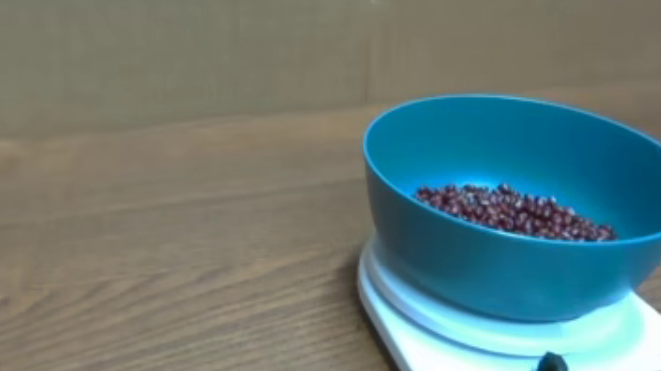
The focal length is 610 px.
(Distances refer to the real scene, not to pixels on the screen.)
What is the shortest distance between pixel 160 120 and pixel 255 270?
10.66 inches

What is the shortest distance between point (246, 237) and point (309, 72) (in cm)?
26.5

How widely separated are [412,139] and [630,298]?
0.505ft

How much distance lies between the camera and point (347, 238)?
44.8 cm

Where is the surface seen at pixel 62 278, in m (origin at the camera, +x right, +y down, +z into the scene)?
(-0.177, 0.062, 0.381)

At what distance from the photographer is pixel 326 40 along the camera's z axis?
64.2cm

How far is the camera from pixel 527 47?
73.8 centimetres

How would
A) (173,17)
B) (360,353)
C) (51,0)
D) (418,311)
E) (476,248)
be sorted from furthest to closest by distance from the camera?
(173,17)
(51,0)
(360,353)
(418,311)
(476,248)

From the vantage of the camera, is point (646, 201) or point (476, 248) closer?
point (476, 248)

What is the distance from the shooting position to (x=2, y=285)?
1.208ft

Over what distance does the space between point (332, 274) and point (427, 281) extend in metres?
0.106

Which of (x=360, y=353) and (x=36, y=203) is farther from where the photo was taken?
(x=36, y=203)

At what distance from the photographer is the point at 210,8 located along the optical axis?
58.1 centimetres

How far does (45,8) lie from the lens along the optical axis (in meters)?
0.524

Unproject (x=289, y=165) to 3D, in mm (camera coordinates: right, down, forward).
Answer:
(-39, -17, 544)

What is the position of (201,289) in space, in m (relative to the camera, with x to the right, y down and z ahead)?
(-0.084, 0.067, 0.385)

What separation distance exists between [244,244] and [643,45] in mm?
611

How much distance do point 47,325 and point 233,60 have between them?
1.148ft

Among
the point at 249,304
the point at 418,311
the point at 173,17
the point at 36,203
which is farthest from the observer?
the point at 173,17

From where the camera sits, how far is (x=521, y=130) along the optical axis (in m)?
0.415

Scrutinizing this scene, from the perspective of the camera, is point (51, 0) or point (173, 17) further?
point (173, 17)

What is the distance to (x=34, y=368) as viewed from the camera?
31.3 cm

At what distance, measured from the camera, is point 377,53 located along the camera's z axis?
670 millimetres
